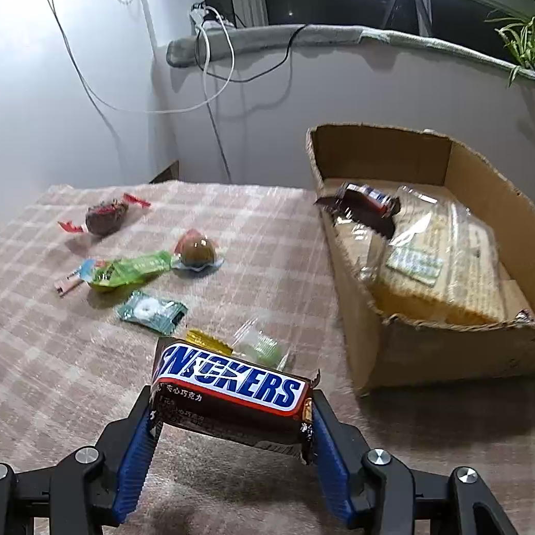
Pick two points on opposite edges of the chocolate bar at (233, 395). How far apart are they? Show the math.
Real size ~ 2.8 cm
Edges: (222, 438), (243, 360)
Apparent size = sqrt((243 - 222)**2 + (438 - 360)**2) = 81 px
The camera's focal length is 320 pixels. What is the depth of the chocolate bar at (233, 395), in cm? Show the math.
Distance from the camera = focal length * real size / apparent size = 320 * 2.8 / 81 = 11.1 cm
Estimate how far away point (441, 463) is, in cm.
11.4
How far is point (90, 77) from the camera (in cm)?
41.6
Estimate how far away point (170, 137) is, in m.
0.693
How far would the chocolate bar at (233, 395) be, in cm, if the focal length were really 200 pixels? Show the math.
Distance from the camera = focal length * real size / apparent size = 200 * 2.8 / 81 = 6.9 cm
